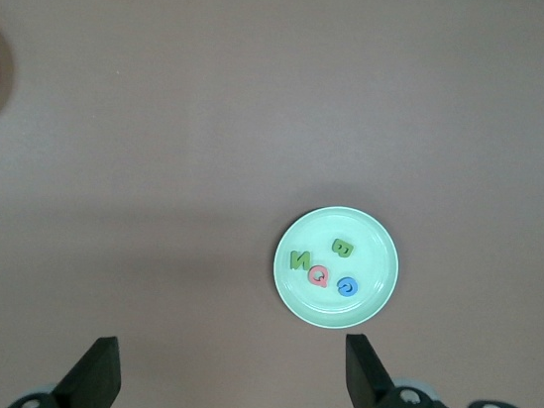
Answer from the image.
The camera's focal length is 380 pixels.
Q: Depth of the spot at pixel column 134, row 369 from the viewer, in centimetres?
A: Close to 64 centimetres.
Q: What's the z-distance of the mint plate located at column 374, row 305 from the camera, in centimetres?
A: I'd estimate 63 centimetres.
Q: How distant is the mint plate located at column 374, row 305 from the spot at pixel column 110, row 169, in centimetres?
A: They're about 48 centimetres apart.
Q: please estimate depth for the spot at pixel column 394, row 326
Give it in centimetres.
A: I'd say 65 centimetres.
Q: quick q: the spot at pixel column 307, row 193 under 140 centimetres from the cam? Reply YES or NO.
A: YES
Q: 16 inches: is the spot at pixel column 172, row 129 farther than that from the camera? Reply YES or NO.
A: YES
